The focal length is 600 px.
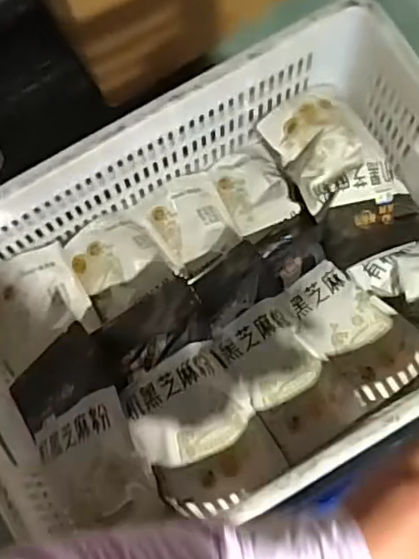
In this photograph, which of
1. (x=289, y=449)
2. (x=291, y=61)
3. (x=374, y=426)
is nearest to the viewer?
(x=374, y=426)

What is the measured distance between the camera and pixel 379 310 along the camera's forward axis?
2.259ft

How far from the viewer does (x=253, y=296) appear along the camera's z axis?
2.319 feet

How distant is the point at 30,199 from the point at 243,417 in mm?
335

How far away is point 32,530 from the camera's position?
556mm

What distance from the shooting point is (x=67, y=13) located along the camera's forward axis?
1.142 metres

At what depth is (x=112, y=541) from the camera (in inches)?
14.59

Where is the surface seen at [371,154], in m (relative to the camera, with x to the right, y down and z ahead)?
(0.198, -0.149, 0.753)

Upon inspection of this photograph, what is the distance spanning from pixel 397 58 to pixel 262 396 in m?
0.398

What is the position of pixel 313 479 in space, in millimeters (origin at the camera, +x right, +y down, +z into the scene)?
(98, 187, 539)

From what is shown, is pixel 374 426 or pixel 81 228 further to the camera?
pixel 81 228

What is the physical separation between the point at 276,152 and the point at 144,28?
1.981ft

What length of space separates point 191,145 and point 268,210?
0.125m

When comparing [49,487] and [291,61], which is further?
[291,61]

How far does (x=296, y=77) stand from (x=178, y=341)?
351 mm

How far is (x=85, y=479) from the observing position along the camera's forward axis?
617mm

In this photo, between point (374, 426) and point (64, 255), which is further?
point (64, 255)

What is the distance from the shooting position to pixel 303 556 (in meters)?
0.386

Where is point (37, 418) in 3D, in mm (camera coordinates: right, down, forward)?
(-204, 165, 697)

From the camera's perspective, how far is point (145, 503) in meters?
0.606

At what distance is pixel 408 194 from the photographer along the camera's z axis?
80.5 cm

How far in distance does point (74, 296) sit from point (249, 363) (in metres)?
0.235

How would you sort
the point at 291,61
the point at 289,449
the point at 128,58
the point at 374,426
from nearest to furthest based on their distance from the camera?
the point at 374,426
the point at 289,449
the point at 291,61
the point at 128,58
